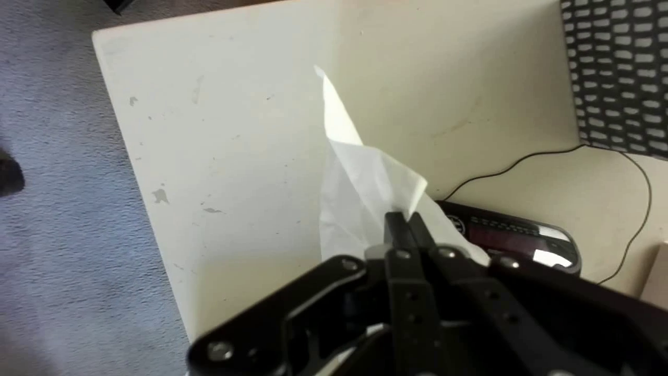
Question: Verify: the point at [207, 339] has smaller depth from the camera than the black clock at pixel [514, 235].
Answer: Yes.

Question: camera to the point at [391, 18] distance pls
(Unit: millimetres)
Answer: 260 mm.

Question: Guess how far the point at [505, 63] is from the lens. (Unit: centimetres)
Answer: 27.7 cm.

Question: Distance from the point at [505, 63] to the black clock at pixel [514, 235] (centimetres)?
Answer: 12.6 cm.

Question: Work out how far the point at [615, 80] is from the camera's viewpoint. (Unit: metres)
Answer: 0.251 m.

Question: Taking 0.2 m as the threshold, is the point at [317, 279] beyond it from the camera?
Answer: No.

